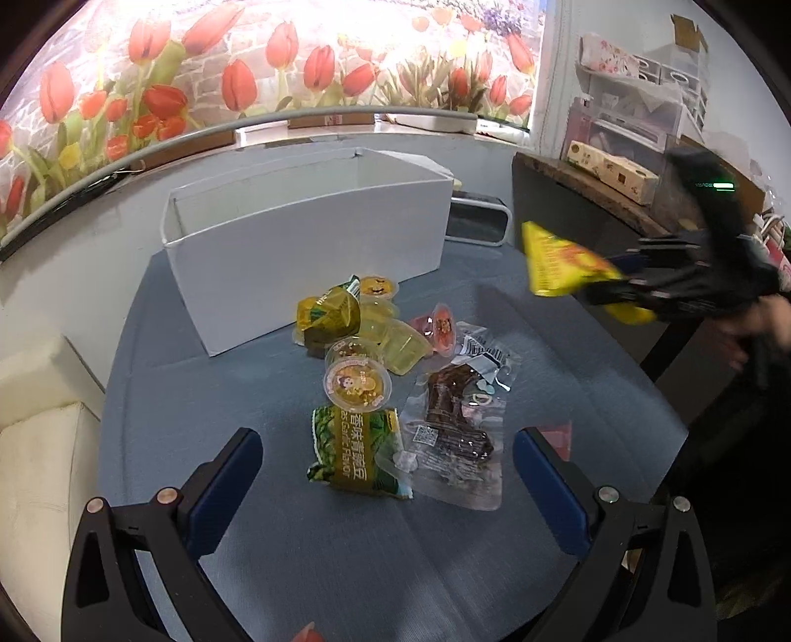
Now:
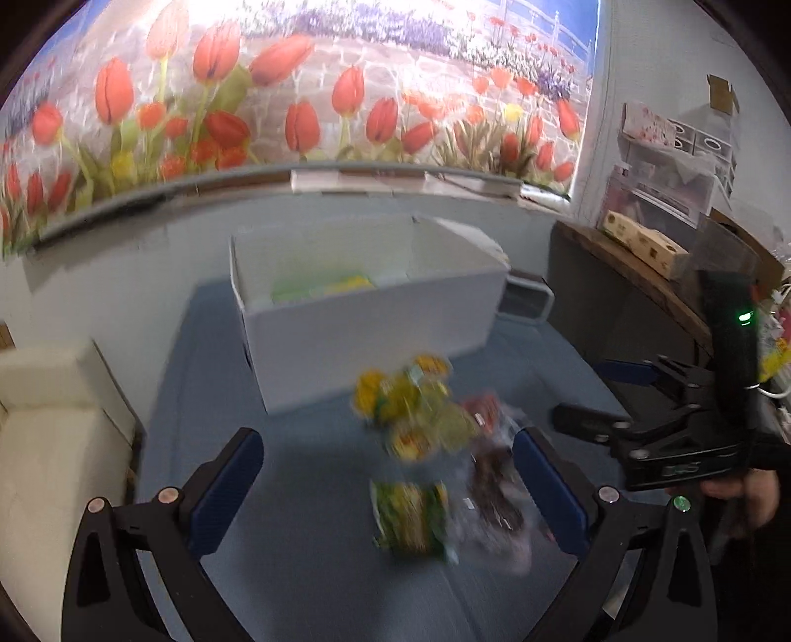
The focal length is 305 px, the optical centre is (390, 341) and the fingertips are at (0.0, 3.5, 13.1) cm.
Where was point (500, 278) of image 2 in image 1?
[446, 190]
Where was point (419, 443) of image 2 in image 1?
[360, 363]
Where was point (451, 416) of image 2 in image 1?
[398, 334]
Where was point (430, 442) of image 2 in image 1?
[375, 364]
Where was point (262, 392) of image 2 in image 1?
[200, 333]
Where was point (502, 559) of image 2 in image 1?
[465, 491]
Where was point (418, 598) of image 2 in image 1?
[373, 542]
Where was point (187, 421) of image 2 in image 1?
[138, 377]
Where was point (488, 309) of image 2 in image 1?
[438, 227]
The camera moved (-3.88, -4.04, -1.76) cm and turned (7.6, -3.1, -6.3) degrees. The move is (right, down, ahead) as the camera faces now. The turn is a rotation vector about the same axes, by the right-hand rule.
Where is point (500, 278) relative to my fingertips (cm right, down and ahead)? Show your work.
Same point in image 1: (446, 190)
Lens distortion: too large to triangulate
Estimated depth ≈ 32.8 cm
Right of the camera ≈ 12.6 cm
Down from the camera ≈ -7.2 cm
From the fingertips = (right, down, depth) - fingertips = (12.6, -7.2, 32.8) - (0.0, 3.5, 13.1) = (12.6, -10.7, 19.7) cm
Would closing now pinch that exact spot? no
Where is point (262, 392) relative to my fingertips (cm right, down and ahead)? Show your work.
Same point in image 1: (200, 333)
Lens distortion: too large to triangulate
Estimated depth ≈ 25.7 cm
Right of the camera ≈ -11.6 cm
Down from the camera ≈ 4.7 cm
From the fingertips = (right, down, depth) - fingertips = (-11.6, 4.7, 25.7) - (0.0, 3.5, 13.1) = (-11.6, 1.2, 12.6) cm
Would closing now pinch that exact spot? no
